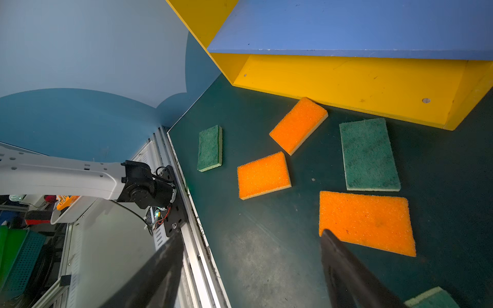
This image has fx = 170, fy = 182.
At full length, the green sponge at (370, 170) measures close to 11.6 cm.
